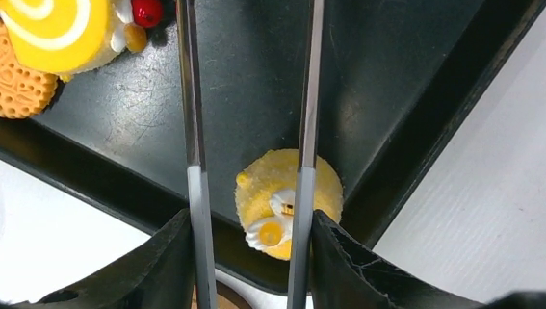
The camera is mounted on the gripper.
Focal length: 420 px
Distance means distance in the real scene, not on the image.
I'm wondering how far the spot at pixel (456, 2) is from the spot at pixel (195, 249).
approx 0.157 m

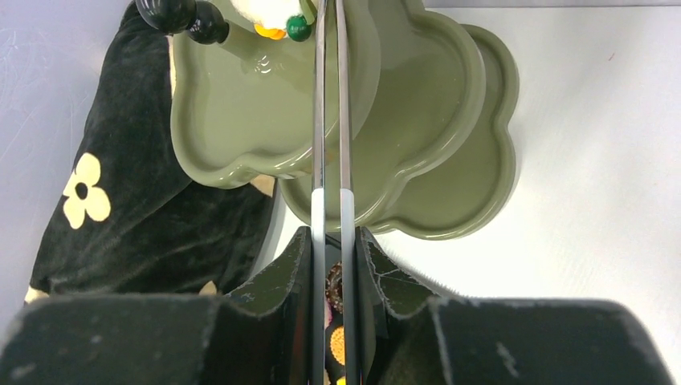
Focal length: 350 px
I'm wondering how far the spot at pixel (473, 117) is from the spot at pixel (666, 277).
approx 0.206 m

